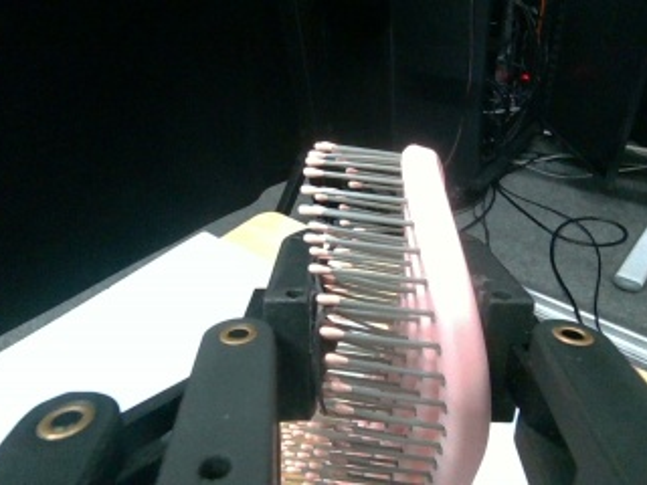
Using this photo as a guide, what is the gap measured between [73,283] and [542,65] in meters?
1.76

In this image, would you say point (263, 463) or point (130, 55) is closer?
point (263, 463)

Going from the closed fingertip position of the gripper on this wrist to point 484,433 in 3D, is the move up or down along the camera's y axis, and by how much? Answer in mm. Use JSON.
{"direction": "down", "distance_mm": 26}

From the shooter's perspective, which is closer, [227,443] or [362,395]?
[227,443]

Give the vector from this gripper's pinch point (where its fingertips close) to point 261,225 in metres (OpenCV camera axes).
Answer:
(-0.090, -0.028, 0.450)

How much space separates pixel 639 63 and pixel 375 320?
149.1 cm

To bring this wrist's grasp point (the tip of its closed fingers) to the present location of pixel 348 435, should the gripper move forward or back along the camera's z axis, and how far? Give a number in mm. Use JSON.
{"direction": "back", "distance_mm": 26}

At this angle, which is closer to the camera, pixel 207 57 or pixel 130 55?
pixel 130 55

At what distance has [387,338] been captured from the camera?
0.08m

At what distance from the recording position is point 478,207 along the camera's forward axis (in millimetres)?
1602

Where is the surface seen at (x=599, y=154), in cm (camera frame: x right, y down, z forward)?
(91.4, -29.1, 142.1)

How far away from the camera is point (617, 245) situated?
1.32 meters

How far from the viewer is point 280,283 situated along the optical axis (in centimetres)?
8.1

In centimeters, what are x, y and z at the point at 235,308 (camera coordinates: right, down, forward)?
(-8.2, 6.2, 41.6)

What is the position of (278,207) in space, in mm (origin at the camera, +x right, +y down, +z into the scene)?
(-155, -122, 1517)

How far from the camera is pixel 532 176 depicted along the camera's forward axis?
170.0cm

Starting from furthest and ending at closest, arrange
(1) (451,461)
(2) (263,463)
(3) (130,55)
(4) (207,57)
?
(4) (207,57), (3) (130,55), (1) (451,461), (2) (263,463)

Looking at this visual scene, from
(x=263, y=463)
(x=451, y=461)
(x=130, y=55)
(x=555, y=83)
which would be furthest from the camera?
(x=555, y=83)

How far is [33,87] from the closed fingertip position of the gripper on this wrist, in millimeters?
1172

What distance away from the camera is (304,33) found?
1.27 metres

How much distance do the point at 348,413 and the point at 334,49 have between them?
1.39 m

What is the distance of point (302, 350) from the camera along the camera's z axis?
0.08 m

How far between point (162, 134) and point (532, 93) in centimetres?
133.4

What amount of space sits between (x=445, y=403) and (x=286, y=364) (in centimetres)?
2.8

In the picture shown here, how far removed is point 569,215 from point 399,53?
2.639 feet

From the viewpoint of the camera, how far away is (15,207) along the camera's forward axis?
107.7 centimetres

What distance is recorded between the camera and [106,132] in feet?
3.77
